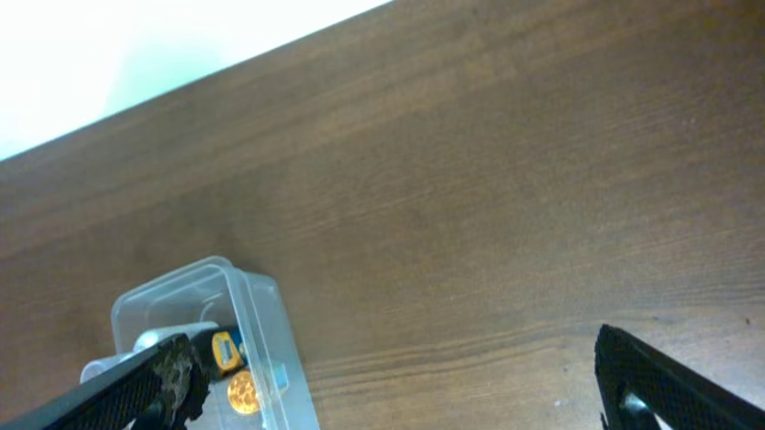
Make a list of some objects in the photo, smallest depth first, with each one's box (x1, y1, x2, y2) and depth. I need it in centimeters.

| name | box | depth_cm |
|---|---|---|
| orange round object | [227, 369, 261, 414] | 36.0 |
| black and yellow object | [192, 326, 247, 381] | 36.5 |
| clear plastic bin | [111, 257, 319, 430] | 42.0 |

